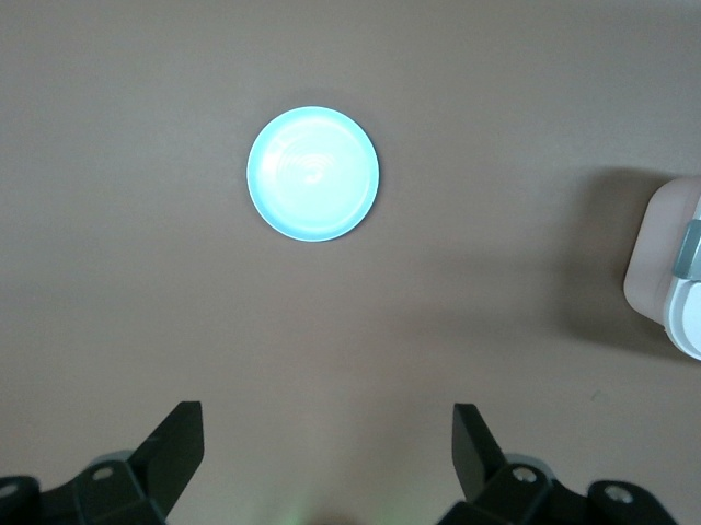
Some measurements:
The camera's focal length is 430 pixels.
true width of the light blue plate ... 186 mm
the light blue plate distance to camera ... 597 mm
